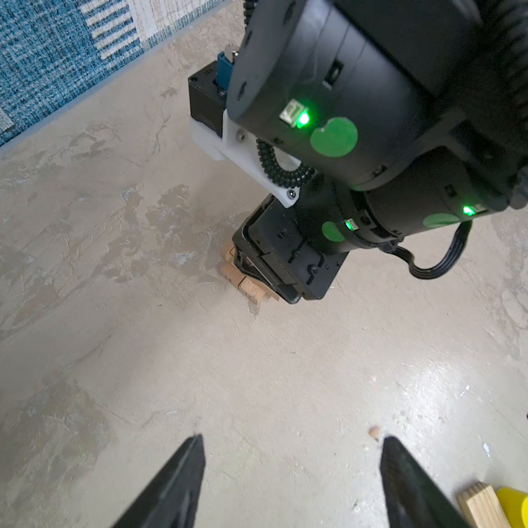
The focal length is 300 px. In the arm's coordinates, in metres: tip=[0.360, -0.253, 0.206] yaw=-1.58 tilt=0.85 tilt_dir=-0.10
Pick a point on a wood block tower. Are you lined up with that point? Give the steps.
Wood block tower: at (248, 285)
Where the gripper would land if it went straight down: (269, 397)
Offset right in the picture ≈ -0.023 m
Offset up in the picture ≈ 0.099 m
Picture right, in the arm's axes = (cos(yaw), sin(yaw)) = (cos(-1.58), sin(-1.58)) = (-0.009, -1.000)
Picture up, in the arm's axes = (-sin(yaw), cos(yaw)) = (1.000, -0.009)
Move = offset right × picture right + offset up × picture up = -0.023 × (-0.009, -1.000) + 0.099 × (1.000, -0.009) = (0.099, 0.022) m
Target = tip + move = (0.360, -0.253) + (0.099, 0.022) = (0.459, -0.231) m
Distance to move = √(0.099² + 0.022²) = 0.101 m
Lined up (within 0.02 m)? 0.101 ≥ 0.02, so no
